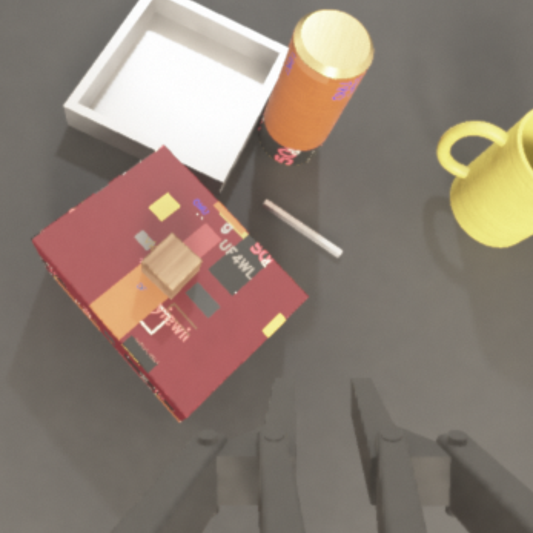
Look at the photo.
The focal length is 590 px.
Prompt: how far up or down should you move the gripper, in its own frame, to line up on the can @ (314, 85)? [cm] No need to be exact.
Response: 10 centimeters up

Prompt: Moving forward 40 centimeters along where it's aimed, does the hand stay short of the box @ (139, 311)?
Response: no

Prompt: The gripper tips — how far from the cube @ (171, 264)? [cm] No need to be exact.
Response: 18 centimeters

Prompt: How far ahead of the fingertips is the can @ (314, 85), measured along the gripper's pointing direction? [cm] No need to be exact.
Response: 22 centimeters

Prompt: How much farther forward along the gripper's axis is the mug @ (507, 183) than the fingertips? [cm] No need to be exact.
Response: 26 centimeters

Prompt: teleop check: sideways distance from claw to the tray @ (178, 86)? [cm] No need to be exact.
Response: 10 centimeters left

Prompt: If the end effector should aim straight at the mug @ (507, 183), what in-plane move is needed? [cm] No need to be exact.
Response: 15 centimeters right / 4 centimeters up

